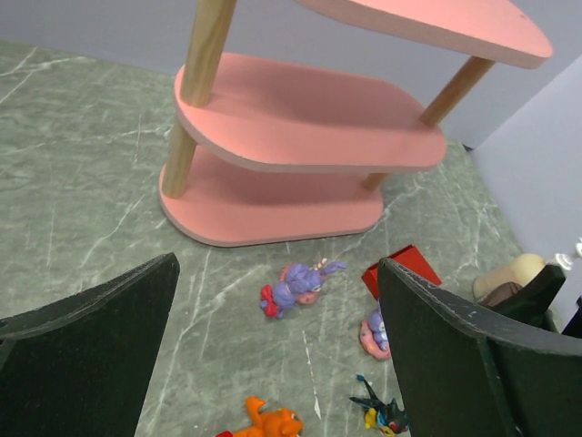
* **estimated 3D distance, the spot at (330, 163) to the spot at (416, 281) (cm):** 30.0
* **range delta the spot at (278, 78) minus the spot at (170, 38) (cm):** -16.8
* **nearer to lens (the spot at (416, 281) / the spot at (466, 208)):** spot at (416, 281)
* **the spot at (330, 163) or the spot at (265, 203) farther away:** spot at (265, 203)
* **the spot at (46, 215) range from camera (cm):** 43.9
